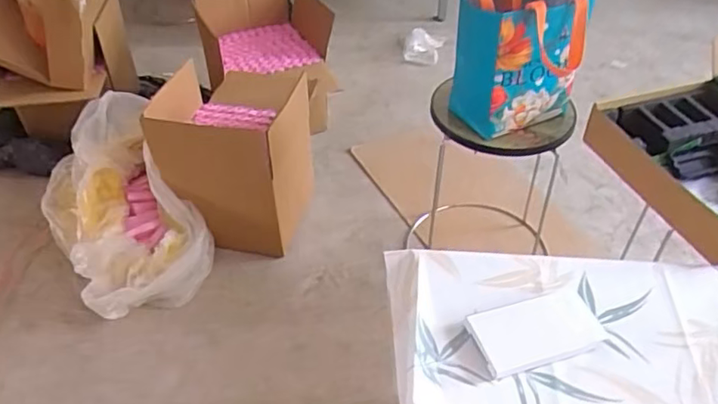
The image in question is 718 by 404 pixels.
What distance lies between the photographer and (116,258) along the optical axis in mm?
1338

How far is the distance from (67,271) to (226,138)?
0.550 meters

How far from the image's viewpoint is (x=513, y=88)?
108.5cm

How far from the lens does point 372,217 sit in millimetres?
1579

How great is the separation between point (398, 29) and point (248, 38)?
0.789 m

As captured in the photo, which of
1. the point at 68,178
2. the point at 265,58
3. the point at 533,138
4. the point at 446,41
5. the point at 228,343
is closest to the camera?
the point at 533,138

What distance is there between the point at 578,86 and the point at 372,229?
1008 millimetres

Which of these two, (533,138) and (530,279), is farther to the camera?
(533,138)

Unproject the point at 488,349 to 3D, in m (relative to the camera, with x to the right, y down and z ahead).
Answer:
(0.162, 0.184, 0.751)

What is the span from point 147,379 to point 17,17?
114.8cm

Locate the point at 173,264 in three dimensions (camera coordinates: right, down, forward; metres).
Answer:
(-0.407, 0.137, 1.321)

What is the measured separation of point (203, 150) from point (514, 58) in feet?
2.210

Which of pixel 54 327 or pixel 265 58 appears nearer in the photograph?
pixel 54 327

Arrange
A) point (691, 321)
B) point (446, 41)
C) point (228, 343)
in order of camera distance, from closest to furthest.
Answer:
point (691, 321) < point (228, 343) < point (446, 41)

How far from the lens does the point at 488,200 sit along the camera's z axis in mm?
1737

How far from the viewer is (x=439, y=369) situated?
73.5 centimetres

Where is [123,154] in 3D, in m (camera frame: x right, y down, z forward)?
(-0.598, -0.120, 1.528)

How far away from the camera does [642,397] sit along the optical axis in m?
0.707

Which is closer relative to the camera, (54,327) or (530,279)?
(530,279)

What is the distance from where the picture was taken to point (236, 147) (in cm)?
127.1

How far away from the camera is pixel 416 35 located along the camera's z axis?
2194 mm

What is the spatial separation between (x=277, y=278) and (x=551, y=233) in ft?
2.480

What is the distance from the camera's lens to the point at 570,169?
175.0cm
